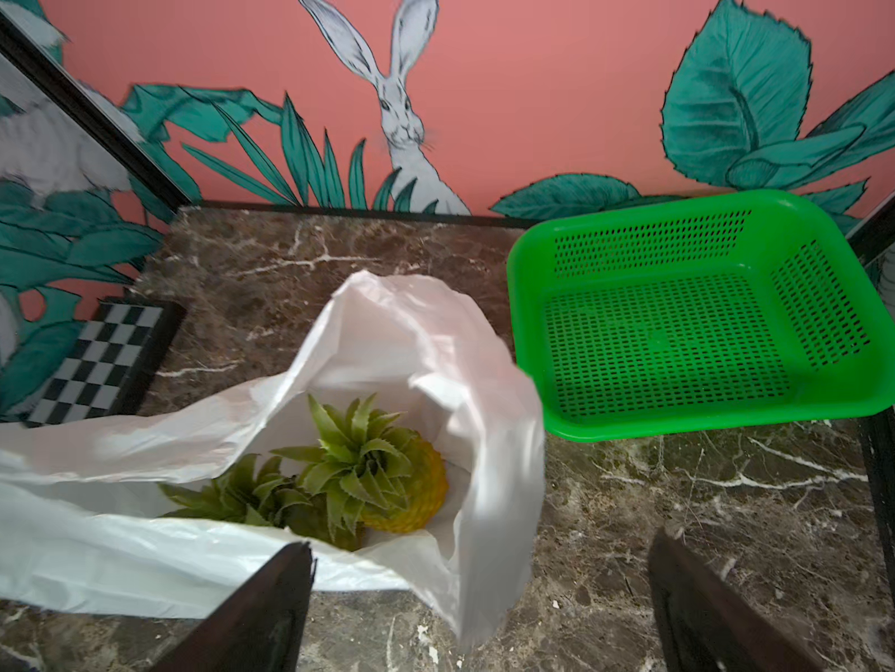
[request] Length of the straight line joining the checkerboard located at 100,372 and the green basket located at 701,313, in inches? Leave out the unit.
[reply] 34.7
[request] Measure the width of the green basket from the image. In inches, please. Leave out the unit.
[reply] 15.0
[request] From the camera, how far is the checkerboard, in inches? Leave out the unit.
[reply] 22.4
